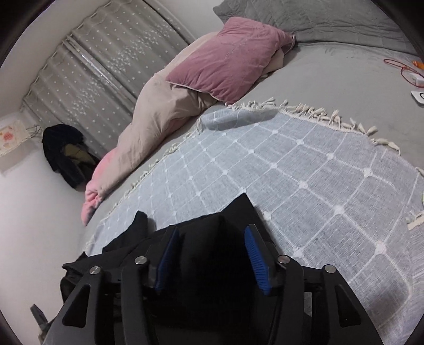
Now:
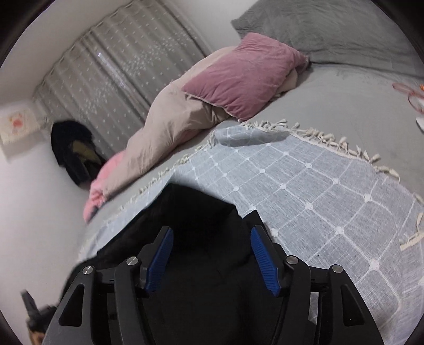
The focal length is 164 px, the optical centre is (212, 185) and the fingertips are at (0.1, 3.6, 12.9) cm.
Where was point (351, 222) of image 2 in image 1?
[351, 199]
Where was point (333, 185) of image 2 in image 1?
[328, 161]
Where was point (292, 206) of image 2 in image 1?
[284, 186]
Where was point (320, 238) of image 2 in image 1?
[318, 219]
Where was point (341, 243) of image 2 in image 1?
[342, 224]
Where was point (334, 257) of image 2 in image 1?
[335, 240]
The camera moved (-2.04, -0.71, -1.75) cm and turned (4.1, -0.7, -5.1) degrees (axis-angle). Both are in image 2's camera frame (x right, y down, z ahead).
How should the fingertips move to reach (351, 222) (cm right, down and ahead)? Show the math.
Same point in image 1: (351, 199)
Lens distortion: too large to triangulate
Depth by eye ≈ 16.2 cm
Right of the camera ≈ 19.2 cm
Down from the camera ≈ 5.0 cm
Offset = (right, down, depth) - fingertips = (19.2, 5.0, 16.2) - (0.1, 3.6, 12.9) = (19.1, 1.4, 3.3) cm
Between the fingers? no
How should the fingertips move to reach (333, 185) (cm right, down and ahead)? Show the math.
Same point in image 1: (328, 161)
Lens distortion: too large to triangulate
Depth by eye ≈ 22.3 cm
Right of the camera ≈ 20.4 cm
Down from the camera ≈ 0.0 cm
Offset = (right, down, depth) - fingertips = (20.4, 0.0, 22.3) - (0.1, 3.6, 12.9) = (20.3, -3.6, 9.4) cm
Between the fingers? no
